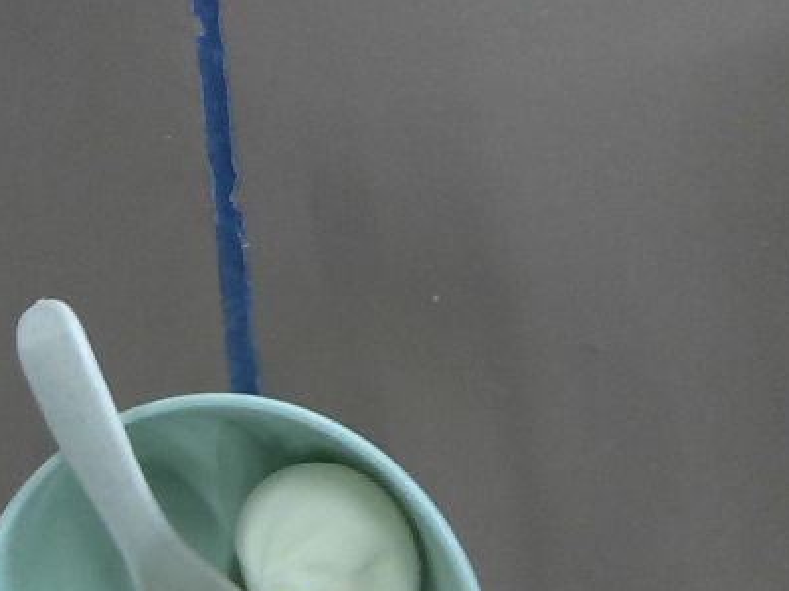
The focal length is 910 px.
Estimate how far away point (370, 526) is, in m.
0.251
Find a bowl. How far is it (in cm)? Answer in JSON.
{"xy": [0, 582], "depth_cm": 24.8}
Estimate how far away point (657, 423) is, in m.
0.276
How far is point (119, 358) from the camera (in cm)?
30.1
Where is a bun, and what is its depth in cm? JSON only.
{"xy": [329, 570], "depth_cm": 24.8}
